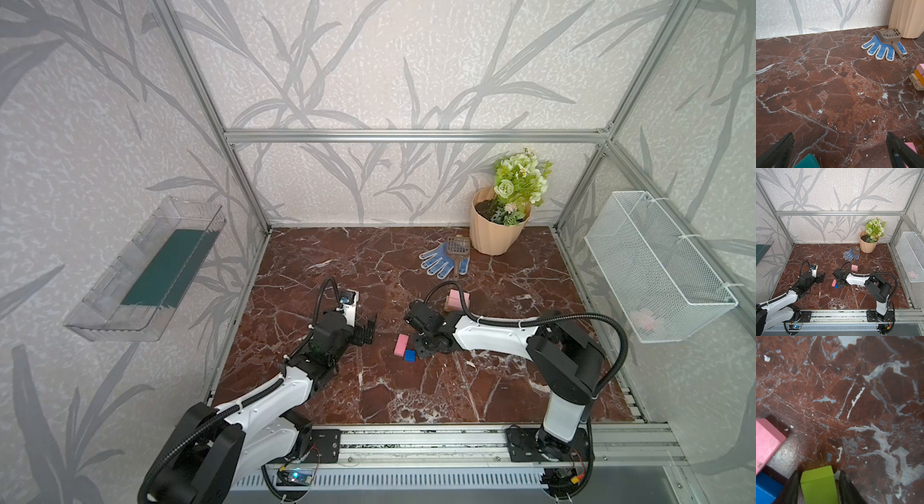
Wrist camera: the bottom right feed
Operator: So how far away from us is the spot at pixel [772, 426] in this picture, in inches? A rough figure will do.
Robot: 3 in
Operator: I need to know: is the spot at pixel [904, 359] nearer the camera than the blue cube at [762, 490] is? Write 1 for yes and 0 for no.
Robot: 0
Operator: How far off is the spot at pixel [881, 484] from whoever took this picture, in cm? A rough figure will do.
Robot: 11 cm
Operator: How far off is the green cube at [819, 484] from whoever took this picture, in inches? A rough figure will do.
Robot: 3 in
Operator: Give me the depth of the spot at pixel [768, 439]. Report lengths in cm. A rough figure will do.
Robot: 7 cm
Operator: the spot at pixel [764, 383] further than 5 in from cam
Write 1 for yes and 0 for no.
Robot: 0
